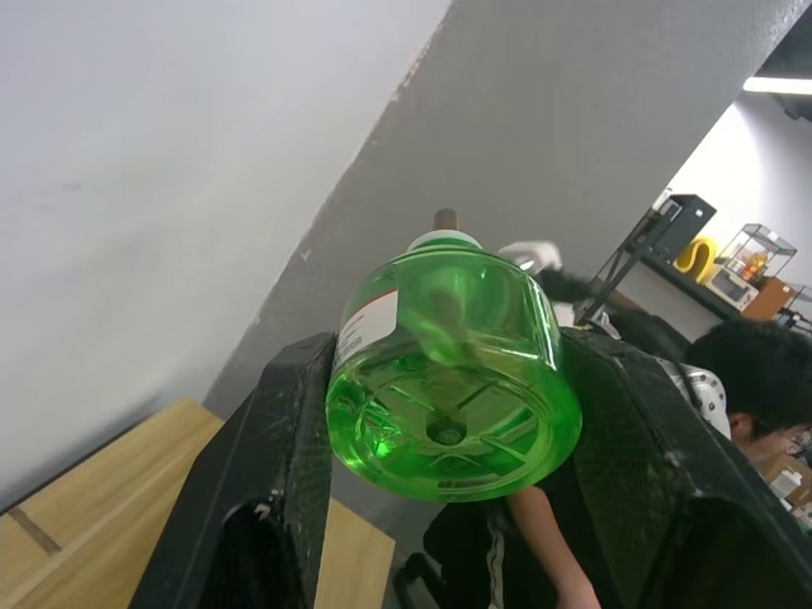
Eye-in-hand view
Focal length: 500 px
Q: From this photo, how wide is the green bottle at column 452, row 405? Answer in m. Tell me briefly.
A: Approximately 0.049 m.
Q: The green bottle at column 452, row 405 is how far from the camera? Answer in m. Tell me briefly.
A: Roughly 0.084 m from the viewpoint.
